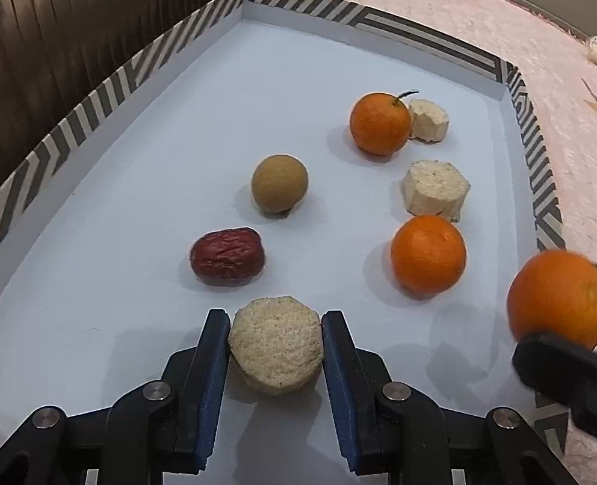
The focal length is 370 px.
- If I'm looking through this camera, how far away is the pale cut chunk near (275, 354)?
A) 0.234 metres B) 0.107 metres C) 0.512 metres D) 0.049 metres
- B
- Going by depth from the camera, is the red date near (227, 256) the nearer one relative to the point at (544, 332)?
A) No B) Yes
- A
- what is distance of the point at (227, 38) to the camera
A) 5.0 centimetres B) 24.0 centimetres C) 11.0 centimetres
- B
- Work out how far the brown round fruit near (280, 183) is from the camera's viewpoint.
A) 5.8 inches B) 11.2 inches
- A
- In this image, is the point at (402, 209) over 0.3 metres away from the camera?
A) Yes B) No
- B
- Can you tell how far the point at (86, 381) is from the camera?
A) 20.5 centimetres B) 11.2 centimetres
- B
